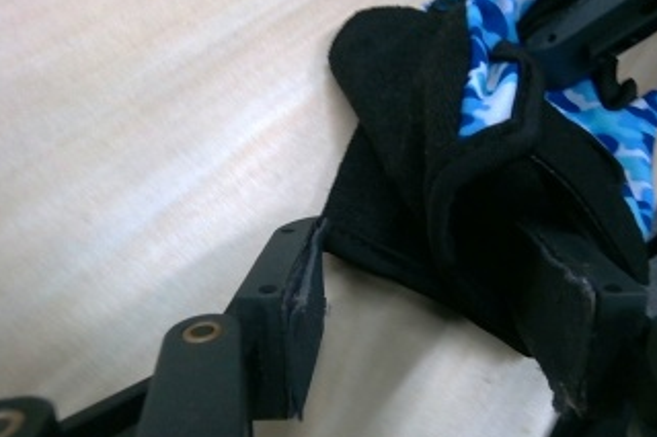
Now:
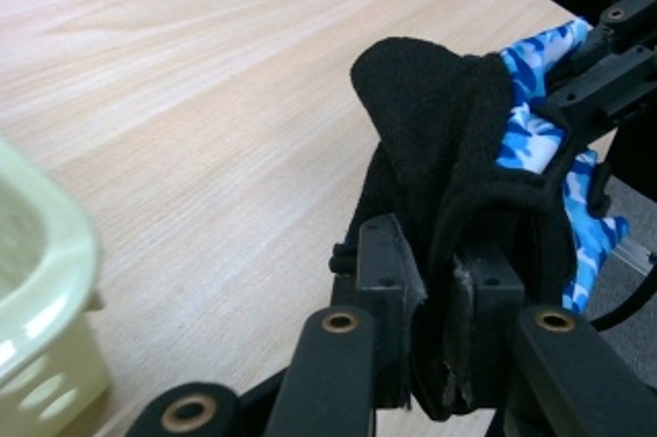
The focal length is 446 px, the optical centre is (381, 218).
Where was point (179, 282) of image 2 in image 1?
[86, 205]
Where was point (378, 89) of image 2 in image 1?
moved
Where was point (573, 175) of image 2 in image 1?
moved
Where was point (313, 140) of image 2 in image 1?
[315, 3]
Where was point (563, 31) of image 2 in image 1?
moved
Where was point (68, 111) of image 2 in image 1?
out of view
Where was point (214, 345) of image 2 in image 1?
[134, 309]
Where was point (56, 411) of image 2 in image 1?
out of view
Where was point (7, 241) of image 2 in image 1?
out of view
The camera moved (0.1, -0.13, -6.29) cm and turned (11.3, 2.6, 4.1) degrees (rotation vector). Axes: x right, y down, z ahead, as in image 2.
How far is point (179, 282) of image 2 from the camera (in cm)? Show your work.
Same point in image 1: (86, 205)
Lens distortion: small
With the camera's turn undone = (86, 205) rotated by (-11.3, -2.6, -4.1) degrees = (53, 318)
Parallax in x = 53 - 179 = -126 px
Pixels from centre = 53 - 381 = -328 px
Depth = (focal length * move right - pixels from centre * move ahead) / parallax = (446 * 0.1 - (-328) * (-6.29)) / (-126) = (44.6 - 2063.12) / (-126) = -2018.52 / (-126) = 16.0 cm
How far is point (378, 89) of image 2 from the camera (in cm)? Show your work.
Same point in image 1: it moved, so can't triangulate
Depth by eye ≈ 10.8 cm
